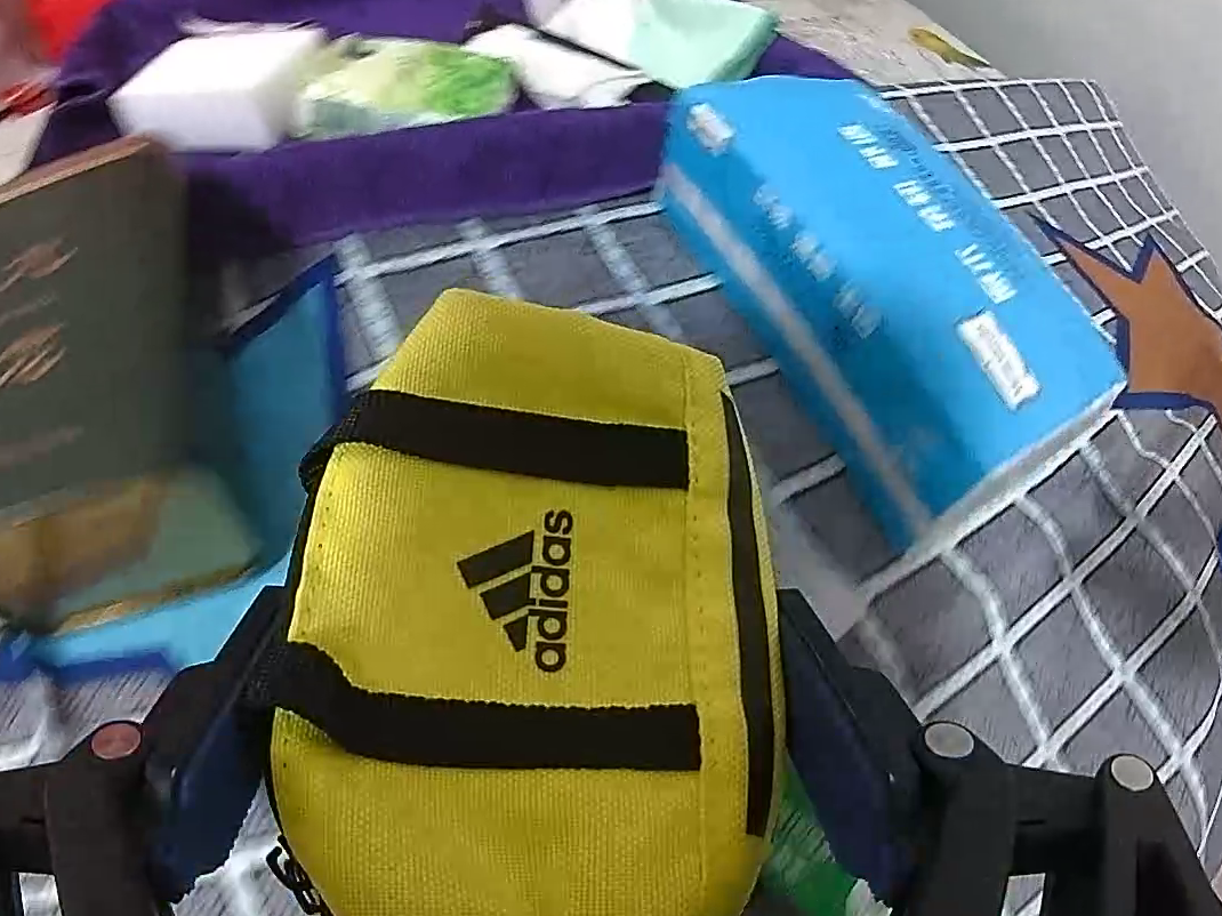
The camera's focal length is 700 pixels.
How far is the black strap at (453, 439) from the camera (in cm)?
11.7
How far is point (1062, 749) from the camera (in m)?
0.149
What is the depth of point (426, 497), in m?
0.108
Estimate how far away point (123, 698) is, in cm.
14.8
